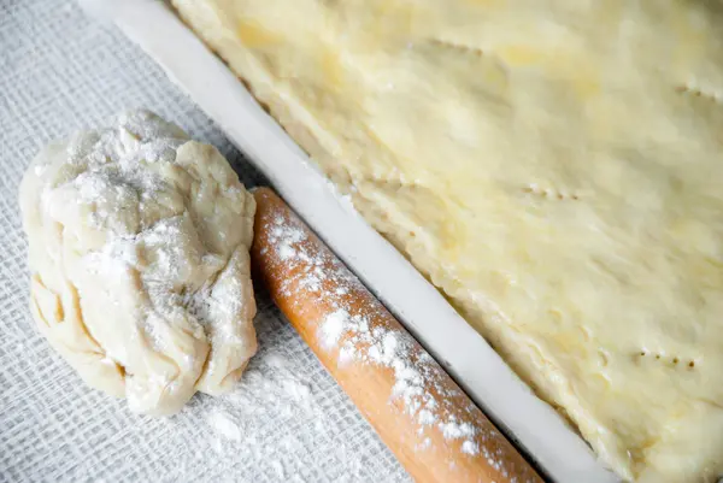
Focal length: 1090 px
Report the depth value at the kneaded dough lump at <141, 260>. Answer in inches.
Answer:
17.6 in
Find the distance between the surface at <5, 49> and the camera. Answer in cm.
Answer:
55.2 cm
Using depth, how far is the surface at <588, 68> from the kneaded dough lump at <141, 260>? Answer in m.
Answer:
0.197 m
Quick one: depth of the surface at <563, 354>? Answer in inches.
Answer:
16.6 in
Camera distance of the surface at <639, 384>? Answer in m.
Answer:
0.409 m
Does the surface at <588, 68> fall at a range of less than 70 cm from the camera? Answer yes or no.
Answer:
yes
